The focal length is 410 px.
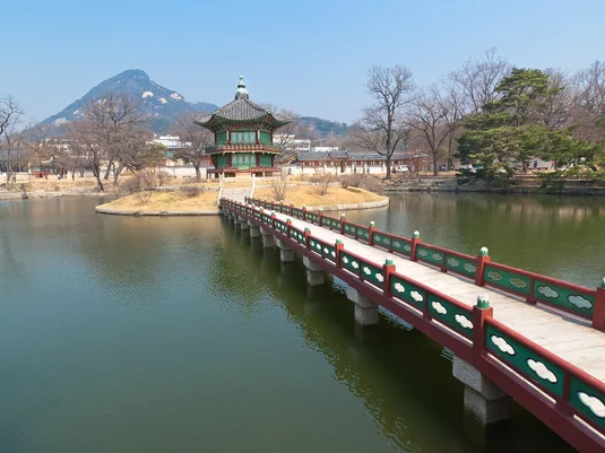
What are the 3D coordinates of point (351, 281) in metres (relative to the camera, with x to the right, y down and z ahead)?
(1.45, 1.66, 12.12)

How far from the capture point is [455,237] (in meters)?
26.8

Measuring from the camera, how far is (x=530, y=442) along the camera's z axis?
7013mm

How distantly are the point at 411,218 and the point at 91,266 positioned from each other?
25.9 m

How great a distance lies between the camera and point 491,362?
6.83 meters

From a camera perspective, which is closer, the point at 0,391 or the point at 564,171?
the point at 0,391

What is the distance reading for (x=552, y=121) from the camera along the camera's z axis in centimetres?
6742

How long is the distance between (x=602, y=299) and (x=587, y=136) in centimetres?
6697

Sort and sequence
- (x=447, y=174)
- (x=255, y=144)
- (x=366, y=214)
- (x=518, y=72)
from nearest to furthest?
(x=366, y=214) → (x=255, y=144) → (x=518, y=72) → (x=447, y=174)

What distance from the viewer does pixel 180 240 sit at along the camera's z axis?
27.7 m

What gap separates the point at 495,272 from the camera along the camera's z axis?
413 inches

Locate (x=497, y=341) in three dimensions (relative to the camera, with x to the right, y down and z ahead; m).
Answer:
(3.25, 1.93, 6.74)

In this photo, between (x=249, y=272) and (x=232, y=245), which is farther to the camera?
(x=232, y=245)

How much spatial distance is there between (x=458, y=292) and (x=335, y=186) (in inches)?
1512

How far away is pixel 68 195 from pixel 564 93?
82.1 meters

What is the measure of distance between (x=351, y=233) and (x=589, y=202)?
1491 inches

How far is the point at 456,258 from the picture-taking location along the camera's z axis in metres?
11.8

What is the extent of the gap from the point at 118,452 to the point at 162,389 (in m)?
2.08

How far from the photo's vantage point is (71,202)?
55.3 m

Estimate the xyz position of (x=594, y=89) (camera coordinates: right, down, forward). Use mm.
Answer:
(53590, -25126, 73955)

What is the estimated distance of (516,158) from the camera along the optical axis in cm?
5535

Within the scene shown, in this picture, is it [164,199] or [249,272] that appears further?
[164,199]

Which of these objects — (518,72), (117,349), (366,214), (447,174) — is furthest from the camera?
(447,174)
